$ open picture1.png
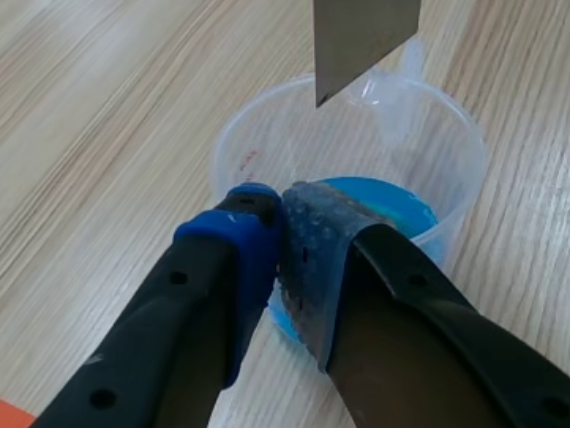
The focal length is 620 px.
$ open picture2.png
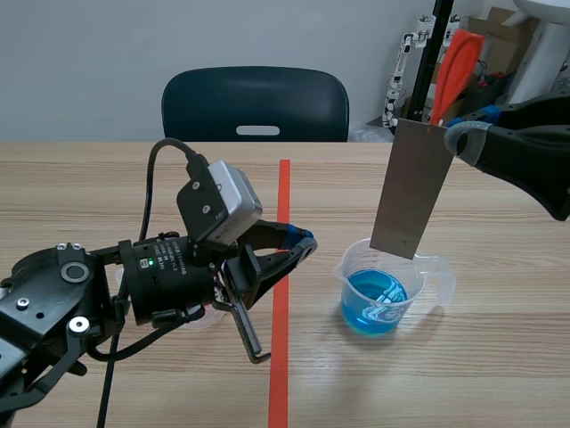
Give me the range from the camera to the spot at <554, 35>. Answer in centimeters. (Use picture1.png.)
39.3 centimetres
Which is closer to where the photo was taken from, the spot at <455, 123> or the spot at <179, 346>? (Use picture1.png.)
the spot at <179, 346>
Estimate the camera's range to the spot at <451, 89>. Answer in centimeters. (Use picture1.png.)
37.1 centimetres
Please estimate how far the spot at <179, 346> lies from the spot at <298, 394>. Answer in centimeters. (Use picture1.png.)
19.0 centimetres
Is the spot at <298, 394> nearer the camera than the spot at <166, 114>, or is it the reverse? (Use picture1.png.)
the spot at <298, 394>
